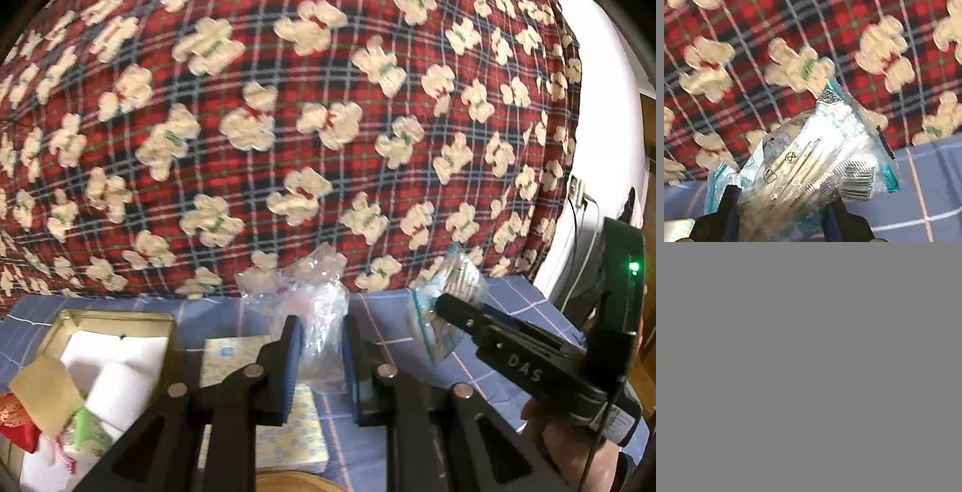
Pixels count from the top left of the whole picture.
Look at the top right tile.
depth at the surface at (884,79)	11.4 inches
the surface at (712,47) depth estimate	10.5 inches
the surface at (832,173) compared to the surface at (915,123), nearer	The surface at (832,173)
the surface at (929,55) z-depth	10.7 inches
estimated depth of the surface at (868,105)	12.0 inches
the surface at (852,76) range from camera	11.4 inches
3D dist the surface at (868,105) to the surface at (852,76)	1.5 inches
